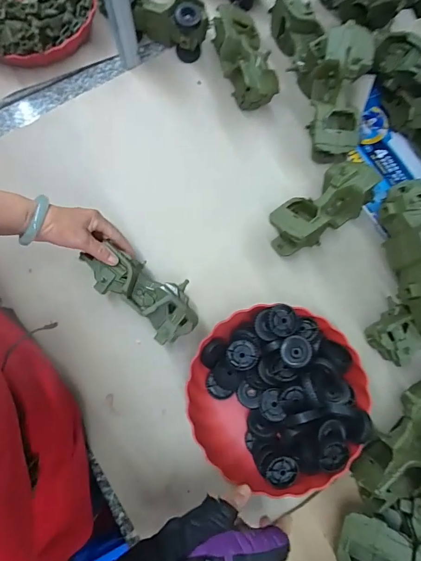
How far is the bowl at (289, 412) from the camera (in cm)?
50.0
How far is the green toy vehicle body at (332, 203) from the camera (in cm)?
56.3
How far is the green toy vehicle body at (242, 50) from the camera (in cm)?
62.7
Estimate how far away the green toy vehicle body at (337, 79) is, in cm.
57.0
